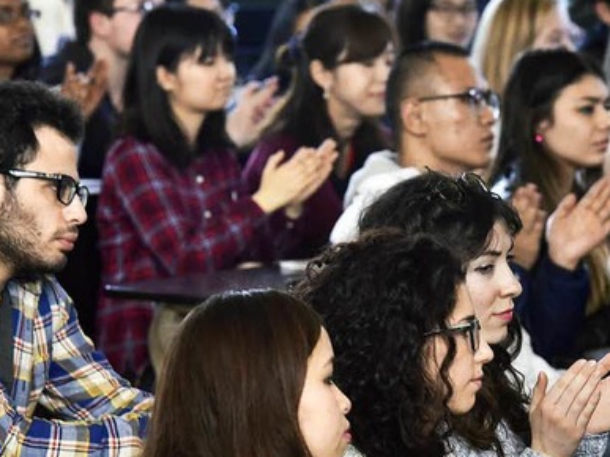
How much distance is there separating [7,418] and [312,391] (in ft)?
3.96

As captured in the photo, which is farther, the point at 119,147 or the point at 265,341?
the point at 119,147

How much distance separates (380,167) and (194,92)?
0.79 m

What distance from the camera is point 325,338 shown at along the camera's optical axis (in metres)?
3.78

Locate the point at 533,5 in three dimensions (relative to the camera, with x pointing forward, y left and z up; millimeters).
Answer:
(11222, -817, 797)

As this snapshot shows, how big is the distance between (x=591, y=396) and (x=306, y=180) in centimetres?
341

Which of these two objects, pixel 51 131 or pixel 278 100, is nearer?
pixel 51 131

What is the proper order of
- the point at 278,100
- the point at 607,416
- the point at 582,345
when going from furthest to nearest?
the point at 278,100, the point at 582,345, the point at 607,416

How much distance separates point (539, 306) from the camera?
23.5ft

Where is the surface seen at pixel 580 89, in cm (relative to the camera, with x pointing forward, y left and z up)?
(823, -72, 37)

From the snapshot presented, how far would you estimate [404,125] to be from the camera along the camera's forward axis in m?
8.12

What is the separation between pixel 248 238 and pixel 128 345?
42cm

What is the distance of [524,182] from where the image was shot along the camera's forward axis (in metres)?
8.04

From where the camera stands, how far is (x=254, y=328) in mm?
3676

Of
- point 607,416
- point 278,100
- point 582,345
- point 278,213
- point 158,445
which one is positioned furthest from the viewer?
point 278,100

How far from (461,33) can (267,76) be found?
2.84 feet

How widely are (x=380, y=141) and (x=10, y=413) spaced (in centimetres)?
453

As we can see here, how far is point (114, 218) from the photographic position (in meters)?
8.04

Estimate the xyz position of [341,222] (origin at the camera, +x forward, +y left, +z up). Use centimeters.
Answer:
(663, -8, 1)

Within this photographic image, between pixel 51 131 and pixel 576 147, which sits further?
pixel 576 147

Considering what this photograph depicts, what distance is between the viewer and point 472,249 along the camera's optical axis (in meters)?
5.18

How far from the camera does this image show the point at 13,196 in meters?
5.10

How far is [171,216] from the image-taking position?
7.95 m
